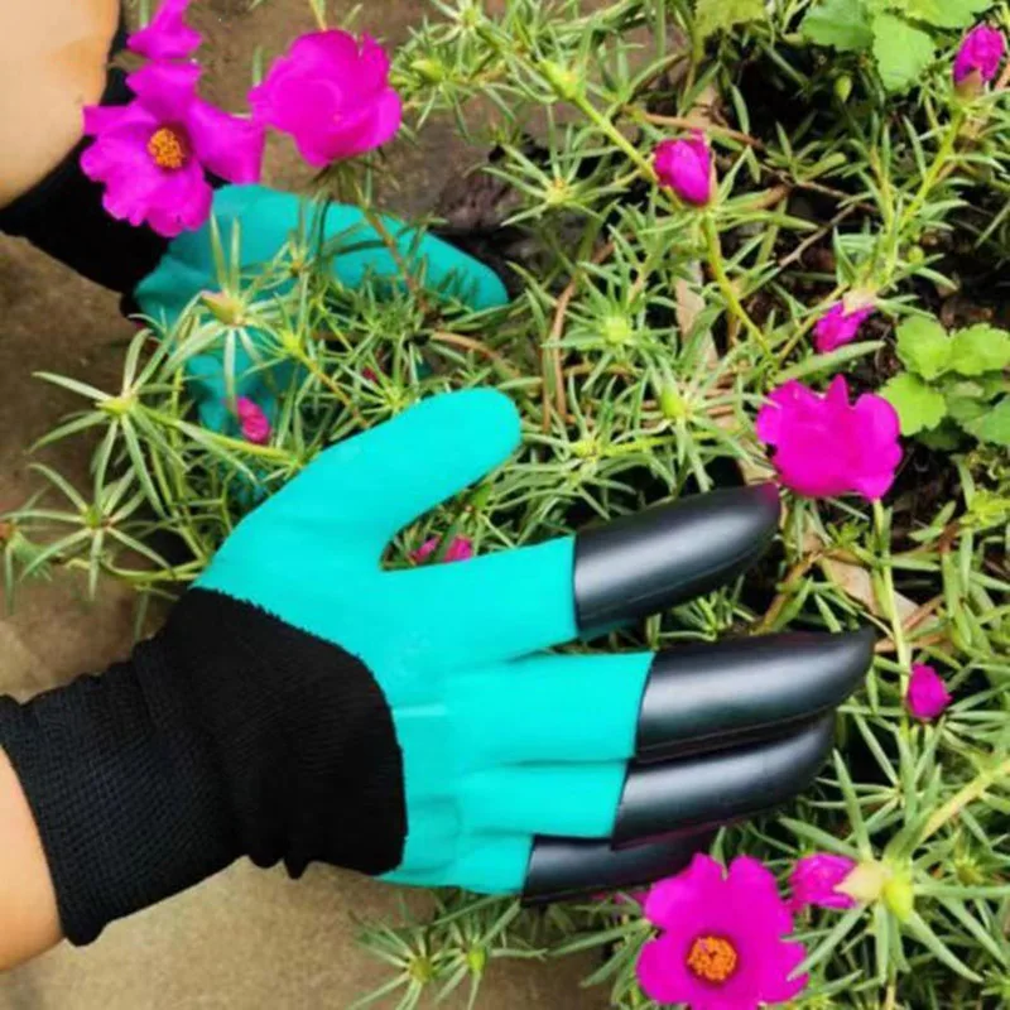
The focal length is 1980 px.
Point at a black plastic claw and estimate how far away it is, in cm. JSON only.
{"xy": [746, 689], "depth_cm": 57.4}
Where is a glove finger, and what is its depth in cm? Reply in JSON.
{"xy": [654, 700], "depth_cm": 57.7}
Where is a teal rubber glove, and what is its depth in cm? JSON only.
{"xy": [520, 703], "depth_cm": 59.1}
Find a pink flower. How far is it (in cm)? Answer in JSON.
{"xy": [167, 150], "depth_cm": 57.6}
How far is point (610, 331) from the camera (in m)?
0.588
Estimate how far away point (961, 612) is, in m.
0.606
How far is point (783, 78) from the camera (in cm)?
67.9
